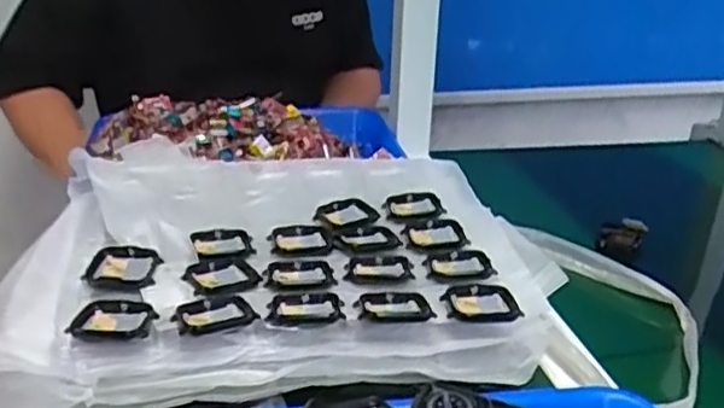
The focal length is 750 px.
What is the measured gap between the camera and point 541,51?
149.5 centimetres

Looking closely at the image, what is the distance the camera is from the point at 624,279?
0.608 m

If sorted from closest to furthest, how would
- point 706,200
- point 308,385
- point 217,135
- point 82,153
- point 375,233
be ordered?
point 308,385
point 375,233
point 82,153
point 217,135
point 706,200

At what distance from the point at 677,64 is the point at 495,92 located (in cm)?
53.1

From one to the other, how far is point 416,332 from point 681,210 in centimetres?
63.1

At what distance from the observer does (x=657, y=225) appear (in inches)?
38.22

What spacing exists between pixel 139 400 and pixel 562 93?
122.5cm

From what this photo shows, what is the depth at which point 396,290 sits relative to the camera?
495 millimetres

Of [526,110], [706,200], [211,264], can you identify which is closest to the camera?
[211,264]

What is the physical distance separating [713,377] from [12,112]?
1.966m

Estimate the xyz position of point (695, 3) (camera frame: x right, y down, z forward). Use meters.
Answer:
(0.730, -0.440, 1.631)

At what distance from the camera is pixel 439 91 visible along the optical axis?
1401 mm

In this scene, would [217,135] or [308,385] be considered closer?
[308,385]

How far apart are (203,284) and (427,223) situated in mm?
178

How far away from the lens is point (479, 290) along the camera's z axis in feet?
1.620

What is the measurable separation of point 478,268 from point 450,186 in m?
0.136

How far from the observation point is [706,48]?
67.04 inches

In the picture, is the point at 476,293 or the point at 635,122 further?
the point at 635,122

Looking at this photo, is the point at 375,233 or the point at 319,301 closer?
the point at 319,301

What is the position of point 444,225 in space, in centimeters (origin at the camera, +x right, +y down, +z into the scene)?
(6.3, 1.6, 57.1)

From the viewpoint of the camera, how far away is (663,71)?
1.707m

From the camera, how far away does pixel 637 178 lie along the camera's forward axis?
3.113ft

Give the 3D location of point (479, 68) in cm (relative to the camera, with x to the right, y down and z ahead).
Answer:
(22.5, -26.0, 142.9)
